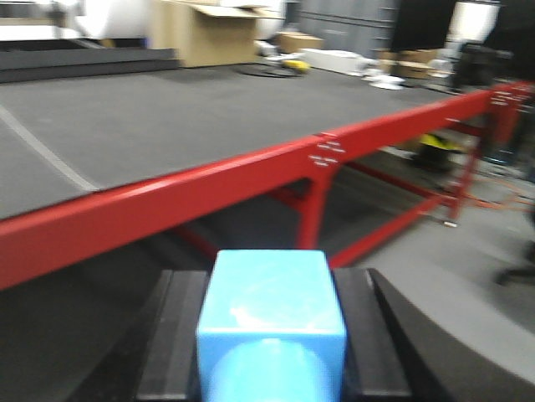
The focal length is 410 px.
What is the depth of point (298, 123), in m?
1.191
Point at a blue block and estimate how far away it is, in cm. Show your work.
Position in the image: (272, 328)
Endpoints: (198, 326), (344, 326)
Apparent size = 344 - 198 = 146 px
Actual size: about 3.2 cm
Depth = focal length * actual size / apparent size = 410 * 3.2 / 146 = 9.0 cm
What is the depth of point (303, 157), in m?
1.014
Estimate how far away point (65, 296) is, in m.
1.641
